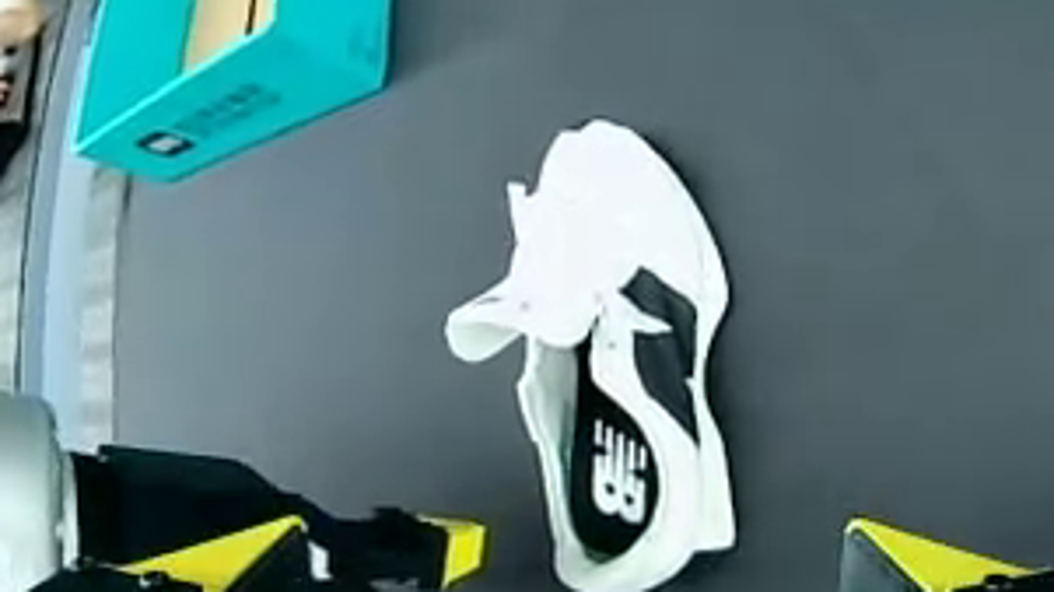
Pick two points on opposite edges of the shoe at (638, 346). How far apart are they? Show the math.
True size: about 13.9 cm
Edge pixels: (521, 402), (727, 305)
Apparent size = sqrt((727 - 521)^2 + (402 - 305)^2) = 228 px
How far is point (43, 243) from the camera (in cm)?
108.0
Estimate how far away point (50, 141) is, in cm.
111.3
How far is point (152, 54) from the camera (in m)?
0.767
